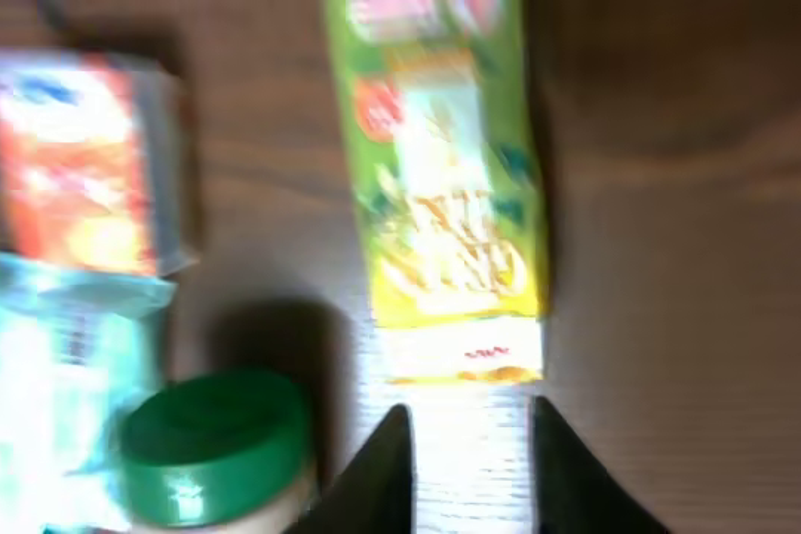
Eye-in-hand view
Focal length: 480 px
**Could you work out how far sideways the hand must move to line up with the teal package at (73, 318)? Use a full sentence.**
The lateral move that lines the hand up with the teal package at (73, 318) is 15.8 cm to the left.

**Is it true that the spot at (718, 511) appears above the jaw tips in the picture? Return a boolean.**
False.

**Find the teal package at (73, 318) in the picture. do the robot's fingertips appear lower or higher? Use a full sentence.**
In the picture, the robot's fingertips appear lower than the teal package at (73, 318).

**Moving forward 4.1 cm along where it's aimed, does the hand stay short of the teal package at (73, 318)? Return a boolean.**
True

